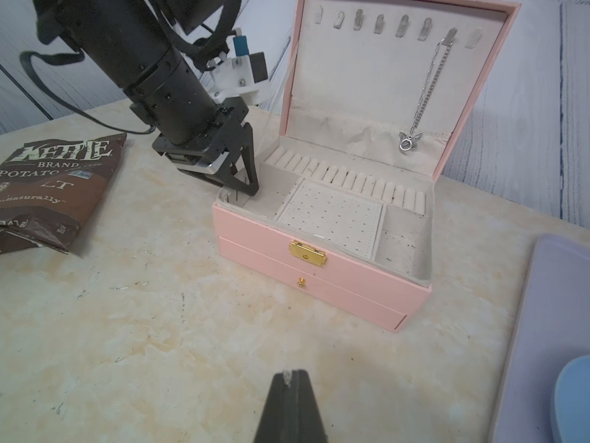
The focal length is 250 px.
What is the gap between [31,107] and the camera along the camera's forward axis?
0.508 metres

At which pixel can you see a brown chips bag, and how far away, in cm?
[41,184], 31.7 cm

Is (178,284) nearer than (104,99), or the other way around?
(178,284)

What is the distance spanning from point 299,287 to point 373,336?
0.090m

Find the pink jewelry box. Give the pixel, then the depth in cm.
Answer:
[317,277], 25.3 cm

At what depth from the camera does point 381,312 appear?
247mm

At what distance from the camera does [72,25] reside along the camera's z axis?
16.5cm

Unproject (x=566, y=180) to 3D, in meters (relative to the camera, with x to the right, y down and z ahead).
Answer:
(0.433, -0.060, 0.418)

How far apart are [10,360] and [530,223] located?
675 mm

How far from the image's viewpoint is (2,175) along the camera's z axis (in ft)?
1.118

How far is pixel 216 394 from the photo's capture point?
20.5 centimetres

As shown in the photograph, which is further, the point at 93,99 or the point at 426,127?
the point at 93,99

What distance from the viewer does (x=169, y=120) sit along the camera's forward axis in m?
0.219

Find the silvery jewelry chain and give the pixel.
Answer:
[428, 85]

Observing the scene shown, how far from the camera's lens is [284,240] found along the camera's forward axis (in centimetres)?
24.0

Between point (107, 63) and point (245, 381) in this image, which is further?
point (245, 381)

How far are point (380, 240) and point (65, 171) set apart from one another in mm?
470

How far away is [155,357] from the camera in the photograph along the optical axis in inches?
8.64

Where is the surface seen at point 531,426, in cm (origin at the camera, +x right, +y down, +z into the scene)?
(20.2, 16.3, 21.0)

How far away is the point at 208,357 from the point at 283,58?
0.572 metres
